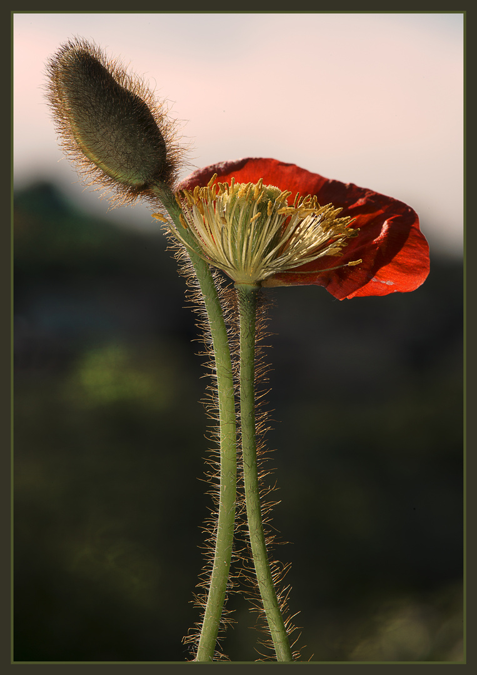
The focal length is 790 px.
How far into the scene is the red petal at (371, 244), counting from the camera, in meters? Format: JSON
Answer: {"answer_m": 0.107}
